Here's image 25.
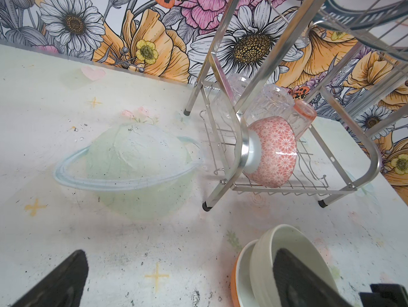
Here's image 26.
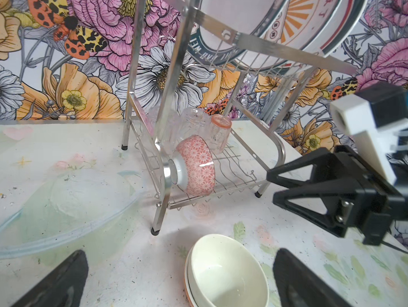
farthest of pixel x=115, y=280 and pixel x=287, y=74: pixel x=287, y=74
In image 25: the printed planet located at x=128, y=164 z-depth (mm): 329
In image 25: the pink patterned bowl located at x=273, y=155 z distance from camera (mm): 301
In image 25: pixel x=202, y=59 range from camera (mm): 545
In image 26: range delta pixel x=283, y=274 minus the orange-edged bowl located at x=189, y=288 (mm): -172
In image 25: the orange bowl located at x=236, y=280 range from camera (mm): 257
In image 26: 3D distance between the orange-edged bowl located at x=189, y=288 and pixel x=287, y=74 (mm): 357
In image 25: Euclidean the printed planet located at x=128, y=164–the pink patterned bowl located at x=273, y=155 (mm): 240
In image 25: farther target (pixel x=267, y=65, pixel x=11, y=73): pixel x=11, y=73
